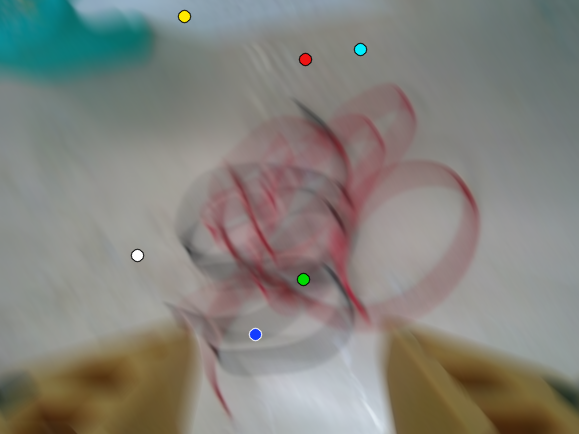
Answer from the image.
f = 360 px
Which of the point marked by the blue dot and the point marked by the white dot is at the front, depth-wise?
The point marked by the blue dot is closer.
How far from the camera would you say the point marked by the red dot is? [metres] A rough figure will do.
0.28 m.
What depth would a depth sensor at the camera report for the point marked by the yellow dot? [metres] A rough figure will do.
That's 0.25 m.
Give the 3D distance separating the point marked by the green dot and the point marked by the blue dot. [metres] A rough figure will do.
Straight line: 0.06 m.
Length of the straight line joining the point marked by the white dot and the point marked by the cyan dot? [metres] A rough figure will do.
About 0.27 m, straight-line.
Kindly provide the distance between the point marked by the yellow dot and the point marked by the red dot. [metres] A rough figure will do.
Best guess: 0.09 m.
